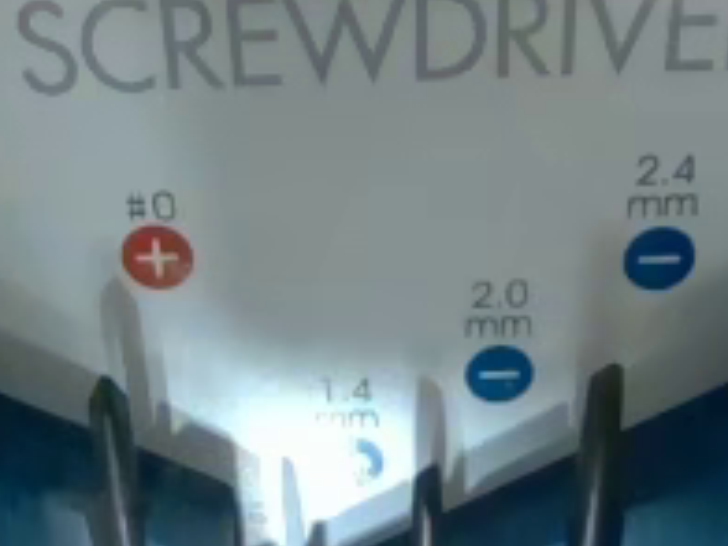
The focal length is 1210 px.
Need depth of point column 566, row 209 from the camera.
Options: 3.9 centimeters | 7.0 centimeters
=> 7.0 centimeters
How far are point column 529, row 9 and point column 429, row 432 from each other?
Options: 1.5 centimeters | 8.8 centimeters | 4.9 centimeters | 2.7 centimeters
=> 2.7 centimeters
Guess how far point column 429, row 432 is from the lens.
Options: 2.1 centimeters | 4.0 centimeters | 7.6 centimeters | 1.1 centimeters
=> 7.6 centimeters
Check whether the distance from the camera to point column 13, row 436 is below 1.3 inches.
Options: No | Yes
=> No
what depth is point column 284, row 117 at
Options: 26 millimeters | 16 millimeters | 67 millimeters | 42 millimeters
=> 67 millimeters
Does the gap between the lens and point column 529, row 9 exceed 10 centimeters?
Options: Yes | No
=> No
